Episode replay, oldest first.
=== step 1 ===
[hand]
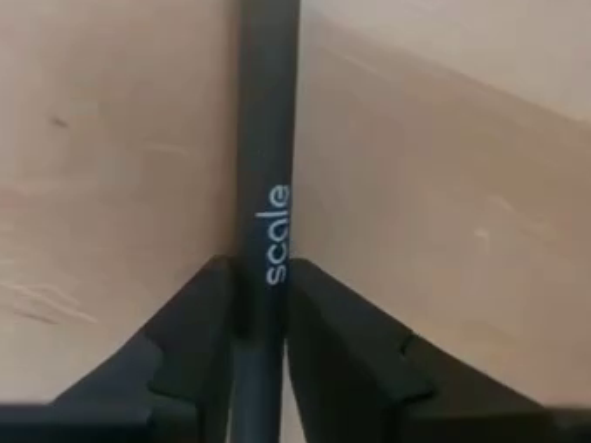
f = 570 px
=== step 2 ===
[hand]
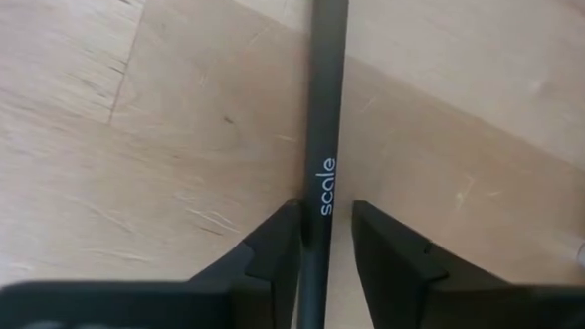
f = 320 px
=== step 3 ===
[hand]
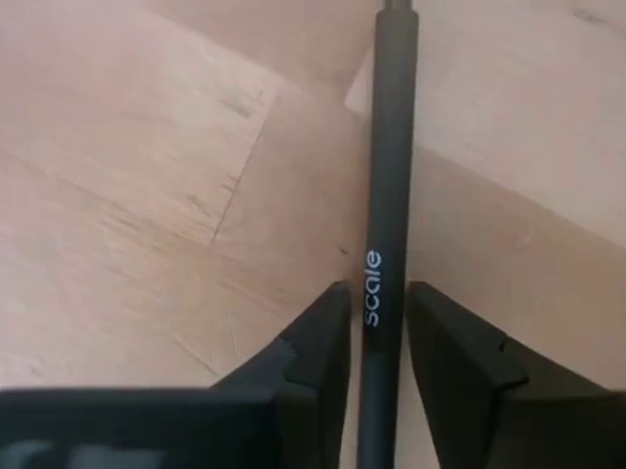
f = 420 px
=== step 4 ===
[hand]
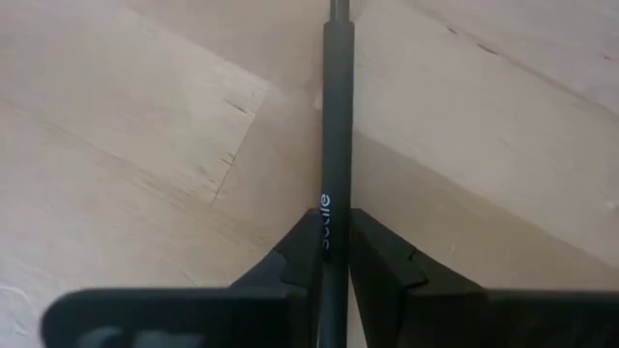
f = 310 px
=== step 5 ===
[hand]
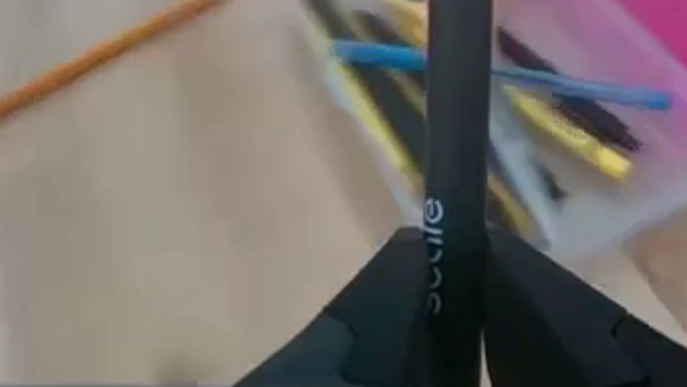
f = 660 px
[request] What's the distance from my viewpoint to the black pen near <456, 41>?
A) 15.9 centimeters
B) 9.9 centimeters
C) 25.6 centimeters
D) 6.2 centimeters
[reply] B
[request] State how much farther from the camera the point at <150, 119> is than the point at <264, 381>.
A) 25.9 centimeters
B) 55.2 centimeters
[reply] A
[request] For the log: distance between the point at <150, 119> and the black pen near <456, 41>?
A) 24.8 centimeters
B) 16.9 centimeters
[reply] A
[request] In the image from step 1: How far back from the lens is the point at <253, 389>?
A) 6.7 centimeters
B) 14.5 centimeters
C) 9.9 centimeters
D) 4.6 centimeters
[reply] C
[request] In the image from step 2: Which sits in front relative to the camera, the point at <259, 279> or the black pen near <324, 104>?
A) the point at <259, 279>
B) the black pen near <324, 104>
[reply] A
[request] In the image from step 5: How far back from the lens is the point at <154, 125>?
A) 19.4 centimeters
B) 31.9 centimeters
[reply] B
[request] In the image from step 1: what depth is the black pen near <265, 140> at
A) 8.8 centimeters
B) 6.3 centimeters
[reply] A
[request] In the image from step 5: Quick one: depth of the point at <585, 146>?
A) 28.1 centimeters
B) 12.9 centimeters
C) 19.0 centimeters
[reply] A
